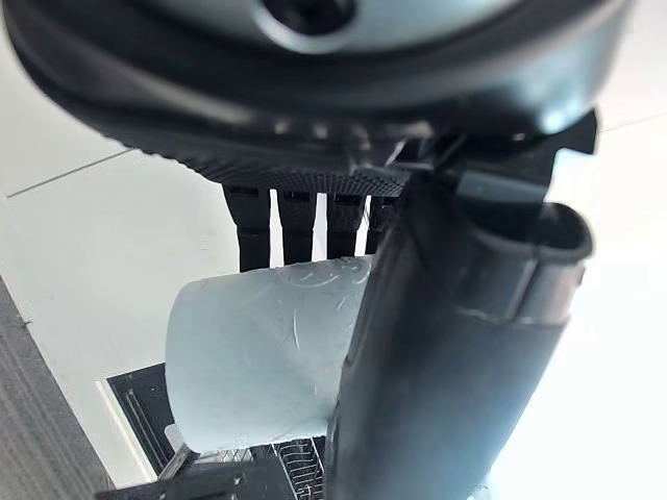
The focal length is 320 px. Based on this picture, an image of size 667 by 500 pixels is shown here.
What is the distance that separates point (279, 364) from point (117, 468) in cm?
105.8

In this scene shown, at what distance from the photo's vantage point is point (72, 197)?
24.96 inches

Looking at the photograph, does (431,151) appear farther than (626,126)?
No

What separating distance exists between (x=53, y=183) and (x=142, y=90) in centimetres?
82.0

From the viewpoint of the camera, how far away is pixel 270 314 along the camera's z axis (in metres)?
0.098

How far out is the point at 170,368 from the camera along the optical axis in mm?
98

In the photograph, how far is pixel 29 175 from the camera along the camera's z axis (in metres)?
0.631

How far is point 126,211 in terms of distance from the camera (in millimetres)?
633

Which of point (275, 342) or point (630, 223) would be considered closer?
point (275, 342)

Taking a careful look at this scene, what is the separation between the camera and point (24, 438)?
0.662 m

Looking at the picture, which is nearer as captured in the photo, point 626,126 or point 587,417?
point 626,126

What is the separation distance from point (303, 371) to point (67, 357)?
932mm

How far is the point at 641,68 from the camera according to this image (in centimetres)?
56.5

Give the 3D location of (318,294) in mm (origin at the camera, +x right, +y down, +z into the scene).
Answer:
(-10, 10, 100)

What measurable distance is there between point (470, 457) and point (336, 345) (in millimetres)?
43

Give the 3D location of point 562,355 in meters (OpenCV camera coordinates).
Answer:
(0.503, 0.221, 0.744)

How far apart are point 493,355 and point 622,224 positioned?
0.825 meters

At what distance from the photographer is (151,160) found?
602 mm

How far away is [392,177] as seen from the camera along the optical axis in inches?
2.77

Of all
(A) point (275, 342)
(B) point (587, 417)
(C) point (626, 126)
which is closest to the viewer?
(A) point (275, 342)

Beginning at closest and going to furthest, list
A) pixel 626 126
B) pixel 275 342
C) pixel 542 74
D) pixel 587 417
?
1. pixel 542 74
2. pixel 275 342
3. pixel 626 126
4. pixel 587 417

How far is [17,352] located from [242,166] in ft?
3.237

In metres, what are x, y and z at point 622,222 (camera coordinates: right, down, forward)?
(0.572, -0.082, 0.658)
